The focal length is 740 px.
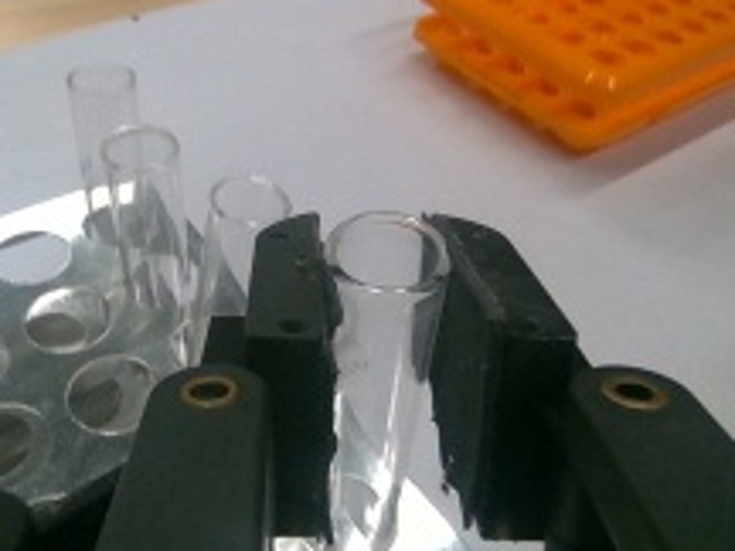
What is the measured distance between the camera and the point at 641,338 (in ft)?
0.935

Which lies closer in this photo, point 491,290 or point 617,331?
point 491,290

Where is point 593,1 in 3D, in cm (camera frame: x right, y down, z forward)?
(11.5, -14.1, 38.9)

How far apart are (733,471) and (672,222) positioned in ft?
0.963

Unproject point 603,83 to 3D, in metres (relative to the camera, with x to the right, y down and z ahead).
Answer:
(0.100, -0.083, 0.326)

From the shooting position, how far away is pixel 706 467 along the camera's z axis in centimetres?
6.6

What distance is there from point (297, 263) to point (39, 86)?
303 millimetres

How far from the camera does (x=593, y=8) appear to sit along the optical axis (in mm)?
375

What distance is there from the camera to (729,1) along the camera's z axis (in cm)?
40.1

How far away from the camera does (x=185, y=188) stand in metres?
0.307

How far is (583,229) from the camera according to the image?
0.326 meters

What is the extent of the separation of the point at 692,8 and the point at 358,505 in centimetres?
36.8

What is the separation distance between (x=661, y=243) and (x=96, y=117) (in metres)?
0.251

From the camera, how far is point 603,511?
6.9cm

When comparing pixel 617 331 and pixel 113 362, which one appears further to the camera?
pixel 617 331

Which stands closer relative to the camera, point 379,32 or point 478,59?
point 478,59

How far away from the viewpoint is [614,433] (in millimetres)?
71
